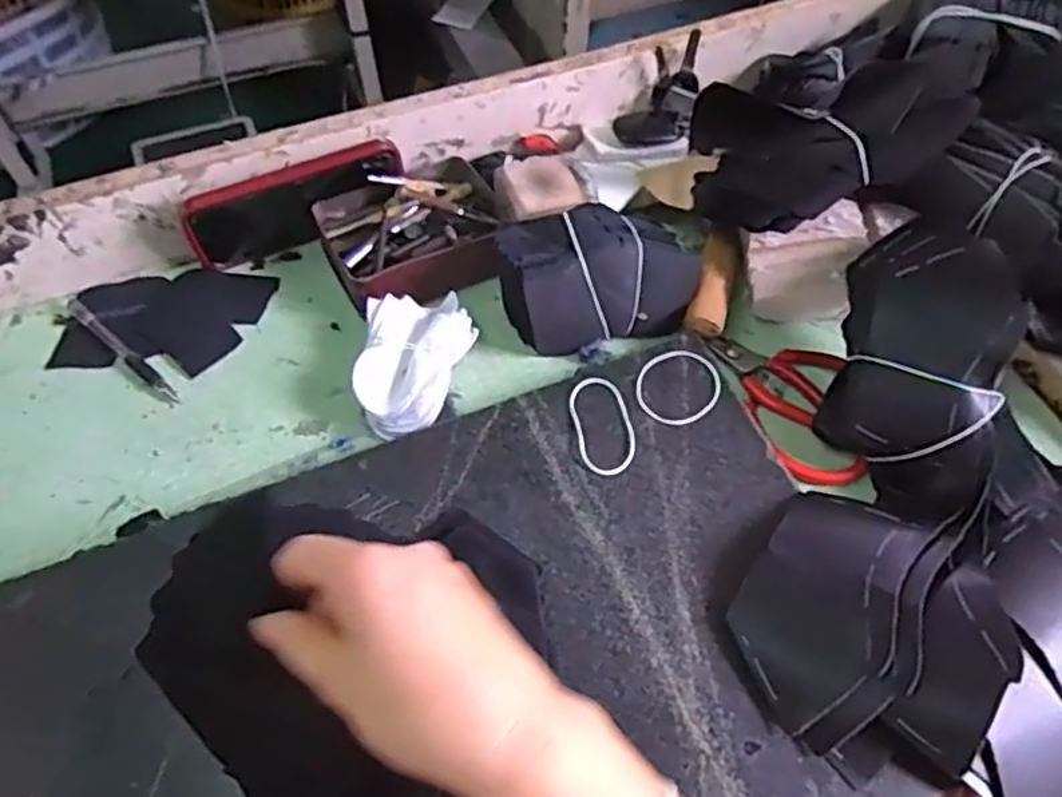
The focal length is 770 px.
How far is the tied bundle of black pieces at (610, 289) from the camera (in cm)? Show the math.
Edges: (500, 279), (699, 279)
Real span ≈ 13.7 cm
Span in pixels = 699 − 500 = 199 px
Distance from the camera = focal length × real span / span in pixels = 770 × 13.7 / 199 = 53.0 cm
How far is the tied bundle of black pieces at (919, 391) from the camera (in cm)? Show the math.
Edges: (958, 230), (888, 513)
Real span ≈ 17.7 cm
Span in pixels = √((958 − 888)² + (513 − 230)²) = 292 px
Distance from the camera = focal length × real span / span in pixels = 770 × 17.7 / 292 = 46.7 cm
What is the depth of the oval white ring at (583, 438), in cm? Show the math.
Edges: (590, 376), (613, 476)
Real span ≈ 6.5 cm
Span in pixels = √((613 − 590)² + (476 − 376)²) = 103 px
Distance from the camera = focal length × real span / span in pixels = 770 × 6.5 / 103 = 48.6 cm
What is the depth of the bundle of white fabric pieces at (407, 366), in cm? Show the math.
Edges: (389, 294), (389, 439)
Real span ≈ 9.8 cm
Span in pixels = 439 − 294 = 145 px
Distance from the camera = focal length × real span / span in pixels = 770 × 9.8 / 145 = 52.0 cm
